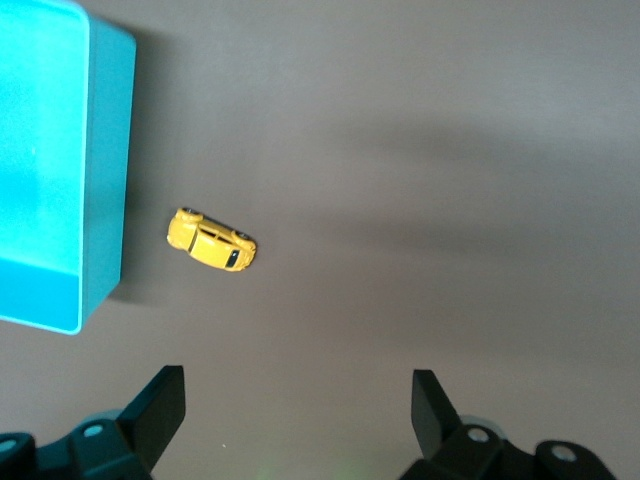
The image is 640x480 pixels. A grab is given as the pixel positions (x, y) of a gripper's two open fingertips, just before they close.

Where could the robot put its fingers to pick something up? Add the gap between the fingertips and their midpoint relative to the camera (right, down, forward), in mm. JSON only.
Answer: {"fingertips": [[204, 269], [234, 215]], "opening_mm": 83, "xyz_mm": [-128, -1, 476]}

